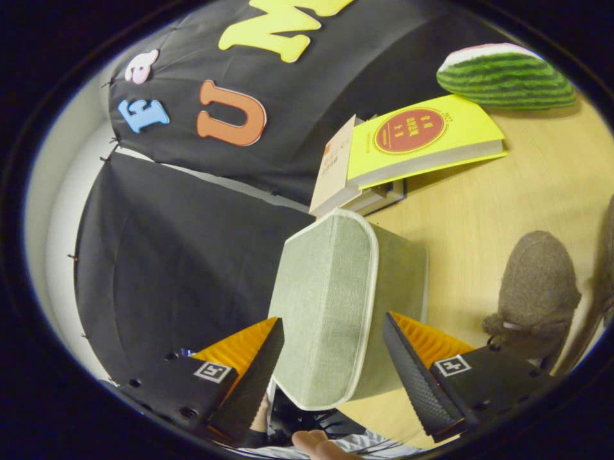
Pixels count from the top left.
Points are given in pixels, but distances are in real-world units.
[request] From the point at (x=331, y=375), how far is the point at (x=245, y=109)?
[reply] 84.3 cm
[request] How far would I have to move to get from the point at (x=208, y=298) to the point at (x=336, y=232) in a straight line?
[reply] 106.2 cm
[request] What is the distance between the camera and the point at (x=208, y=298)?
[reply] 100.6 cm
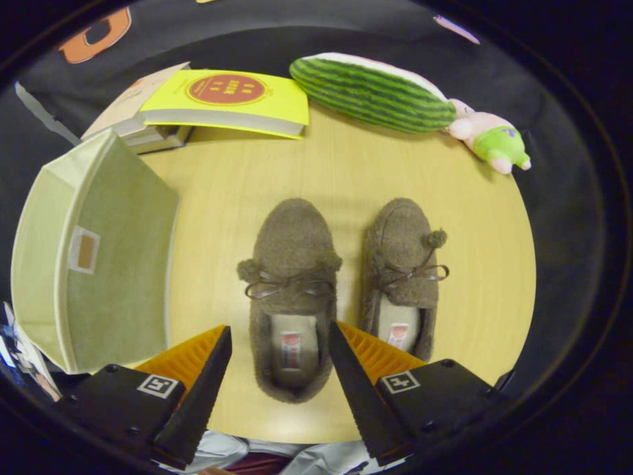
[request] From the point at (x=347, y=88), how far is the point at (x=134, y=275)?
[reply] 41.3 cm
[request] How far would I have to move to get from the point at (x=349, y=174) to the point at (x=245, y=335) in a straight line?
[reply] 28.8 cm
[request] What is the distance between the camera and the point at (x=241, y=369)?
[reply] 20.7 cm
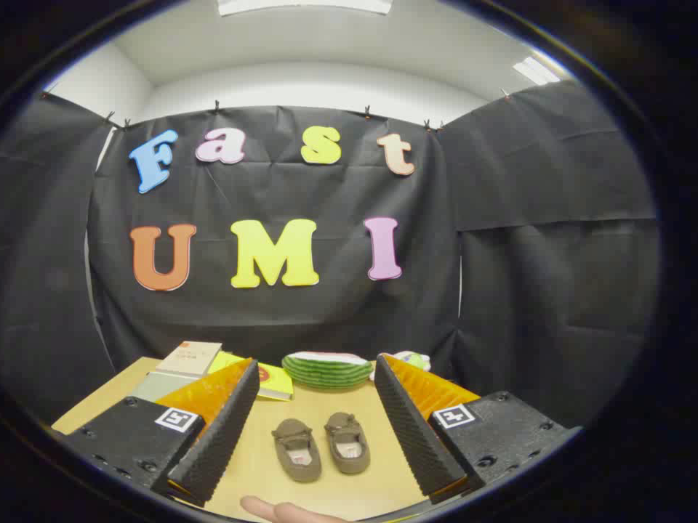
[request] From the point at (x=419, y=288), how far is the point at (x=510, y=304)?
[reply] 46.3 cm
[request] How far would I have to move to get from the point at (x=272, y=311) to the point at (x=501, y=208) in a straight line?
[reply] 114.0 cm
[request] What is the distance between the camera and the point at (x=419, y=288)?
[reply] 111.4 cm
